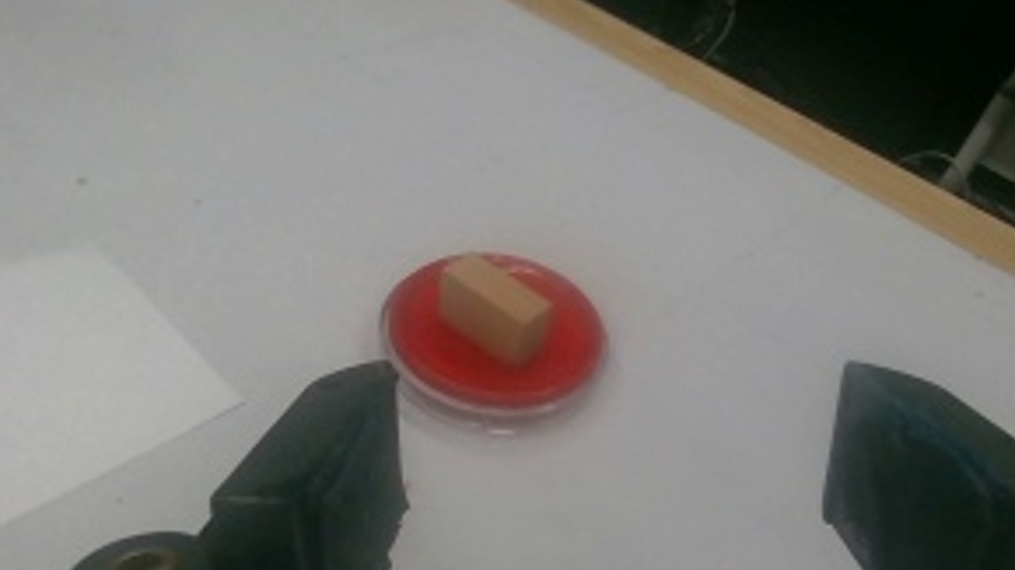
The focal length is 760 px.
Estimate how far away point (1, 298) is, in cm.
25.2
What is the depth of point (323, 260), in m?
0.295
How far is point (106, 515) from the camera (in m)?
0.207
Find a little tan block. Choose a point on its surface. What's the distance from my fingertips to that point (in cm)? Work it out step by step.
Where the fingertips would meet: pixel (615, 439), depth ≈ 11.2 cm
Little tan block: pixel (498, 305), depth ≈ 24.0 cm
Ahead = object depth − fingertip depth = 24.0 − 11.2 = 12.8 cm
Right of the fingertips ≈ -2.7 cm
Down from the fingertips ≈ -3.4 cm
Total distance = √(ahead² + right² + down²) = √(12.8² + (-2.7)² + (-3.4)²) = 13.5 cm
